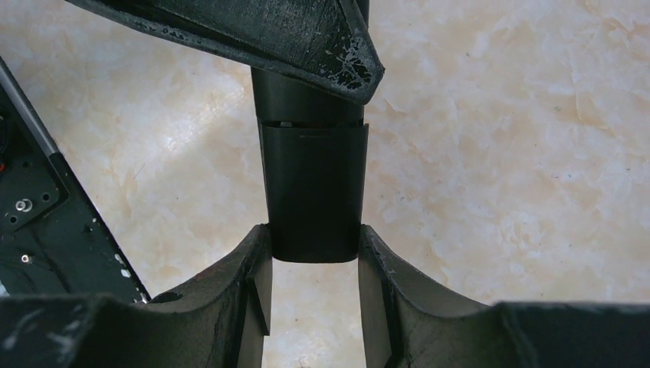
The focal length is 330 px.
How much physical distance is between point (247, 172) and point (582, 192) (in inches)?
12.78

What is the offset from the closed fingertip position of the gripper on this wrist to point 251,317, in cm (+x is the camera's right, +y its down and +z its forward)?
(-1.6, 1.5, -6.0)

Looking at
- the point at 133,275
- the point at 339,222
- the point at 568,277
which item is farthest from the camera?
the point at 133,275

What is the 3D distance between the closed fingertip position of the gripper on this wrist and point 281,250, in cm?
1.7

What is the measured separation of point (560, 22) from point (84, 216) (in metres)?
0.513

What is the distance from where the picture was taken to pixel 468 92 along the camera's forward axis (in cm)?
32.2

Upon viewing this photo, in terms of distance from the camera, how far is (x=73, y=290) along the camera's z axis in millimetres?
331

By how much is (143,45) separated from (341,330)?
0.351 metres

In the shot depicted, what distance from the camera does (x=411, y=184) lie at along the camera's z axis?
322 millimetres

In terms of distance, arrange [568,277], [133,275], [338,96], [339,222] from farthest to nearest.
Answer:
[133,275], [568,277], [339,222], [338,96]

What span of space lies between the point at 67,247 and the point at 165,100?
0.179 meters

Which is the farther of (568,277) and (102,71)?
(102,71)

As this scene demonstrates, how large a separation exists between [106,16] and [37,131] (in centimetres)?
35.7

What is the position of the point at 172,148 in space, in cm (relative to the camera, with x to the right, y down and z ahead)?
(-15.4, -3.8, 33.5)

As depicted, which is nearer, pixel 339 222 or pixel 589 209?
pixel 339 222

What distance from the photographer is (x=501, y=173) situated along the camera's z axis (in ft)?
1.043

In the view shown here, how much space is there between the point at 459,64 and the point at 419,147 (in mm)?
91

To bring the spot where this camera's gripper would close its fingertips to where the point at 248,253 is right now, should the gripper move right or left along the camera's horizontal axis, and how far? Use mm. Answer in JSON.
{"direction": "left", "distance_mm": 20}

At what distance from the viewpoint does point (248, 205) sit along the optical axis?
1.080 ft

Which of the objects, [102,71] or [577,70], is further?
[102,71]

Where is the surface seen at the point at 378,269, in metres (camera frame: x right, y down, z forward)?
(0.015, 0.023, 0.093)

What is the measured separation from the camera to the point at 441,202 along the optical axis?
32.0 centimetres

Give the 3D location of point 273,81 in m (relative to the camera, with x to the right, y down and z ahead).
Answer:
(-0.017, -0.035, 0.111)

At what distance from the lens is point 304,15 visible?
0.294 ft

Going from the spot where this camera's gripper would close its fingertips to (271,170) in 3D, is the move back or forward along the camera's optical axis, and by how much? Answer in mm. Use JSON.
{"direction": "back", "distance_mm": 21}

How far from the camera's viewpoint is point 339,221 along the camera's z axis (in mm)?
138

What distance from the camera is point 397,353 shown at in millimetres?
66
